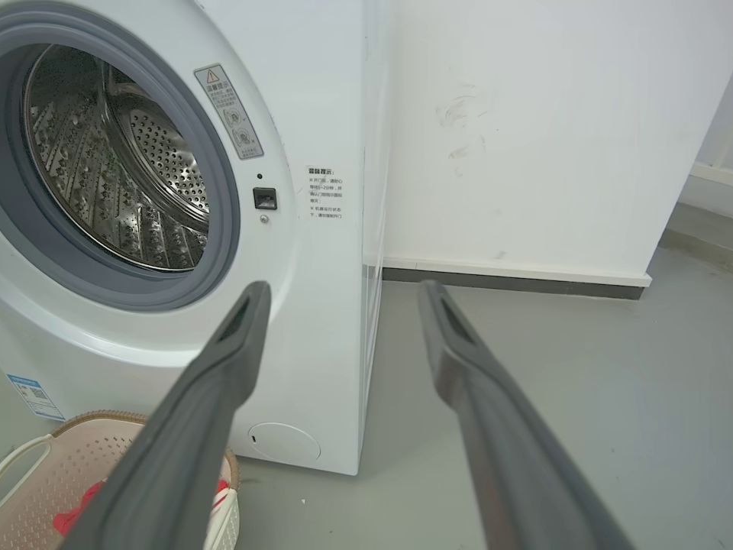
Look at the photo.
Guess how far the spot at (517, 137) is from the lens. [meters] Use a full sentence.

The spot at (517, 137) has a depth from the camera of 0.846 meters.

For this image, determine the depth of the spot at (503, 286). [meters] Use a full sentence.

The z-distance from the camera to the spot at (503, 286) is 1.049 meters.

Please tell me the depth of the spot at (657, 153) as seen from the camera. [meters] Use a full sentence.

The depth of the spot at (657, 153) is 0.826 meters.

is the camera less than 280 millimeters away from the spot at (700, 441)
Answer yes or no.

No.

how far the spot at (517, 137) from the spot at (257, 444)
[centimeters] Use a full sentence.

Between the spot at (517, 137) and the spot at (257, 444), the distance is 80.3 centimeters.

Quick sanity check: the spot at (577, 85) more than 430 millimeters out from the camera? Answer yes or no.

Yes.

